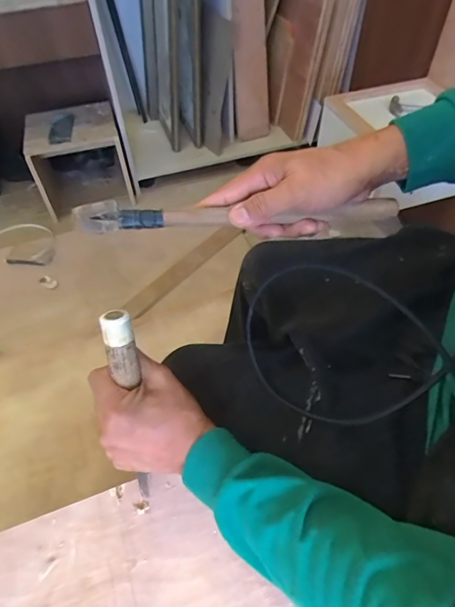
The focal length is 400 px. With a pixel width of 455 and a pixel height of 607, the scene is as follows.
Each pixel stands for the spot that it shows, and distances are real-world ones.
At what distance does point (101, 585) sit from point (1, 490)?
67.0 centimetres

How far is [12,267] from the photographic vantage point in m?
1.48

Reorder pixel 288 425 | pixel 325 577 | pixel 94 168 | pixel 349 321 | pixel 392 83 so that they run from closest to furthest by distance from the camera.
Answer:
1. pixel 325 577
2. pixel 288 425
3. pixel 349 321
4. pixel 392 83
5. pixel 94 168

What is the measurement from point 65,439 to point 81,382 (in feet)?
0.49

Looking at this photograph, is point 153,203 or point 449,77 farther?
point 153,203

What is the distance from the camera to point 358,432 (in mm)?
361

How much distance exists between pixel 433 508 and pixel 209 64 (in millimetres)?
1748

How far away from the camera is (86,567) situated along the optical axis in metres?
0.42

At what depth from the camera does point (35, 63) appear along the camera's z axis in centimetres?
131.8

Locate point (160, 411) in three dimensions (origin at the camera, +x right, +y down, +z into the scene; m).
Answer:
(-0.061, 0.098, 0.365)

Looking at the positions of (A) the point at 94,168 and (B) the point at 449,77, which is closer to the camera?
(B) the point at 449,77

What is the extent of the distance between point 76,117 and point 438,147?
1547 mm

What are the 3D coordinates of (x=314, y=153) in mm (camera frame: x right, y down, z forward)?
(75, -130, 346)

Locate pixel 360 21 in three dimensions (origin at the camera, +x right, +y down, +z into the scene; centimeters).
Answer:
(51.3, -108.6, 154.2)

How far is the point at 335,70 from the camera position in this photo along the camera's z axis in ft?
5.35

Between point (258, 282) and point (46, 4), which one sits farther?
point (46, 4)

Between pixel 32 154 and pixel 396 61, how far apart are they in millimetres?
1285

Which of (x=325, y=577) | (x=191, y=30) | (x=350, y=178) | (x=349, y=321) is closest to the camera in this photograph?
(x=325, y=577)

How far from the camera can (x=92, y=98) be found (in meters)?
1.79

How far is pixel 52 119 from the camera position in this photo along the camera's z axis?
60.02 inches

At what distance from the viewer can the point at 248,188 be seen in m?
0.37

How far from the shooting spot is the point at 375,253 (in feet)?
1.77

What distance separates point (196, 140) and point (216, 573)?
1.73 meters
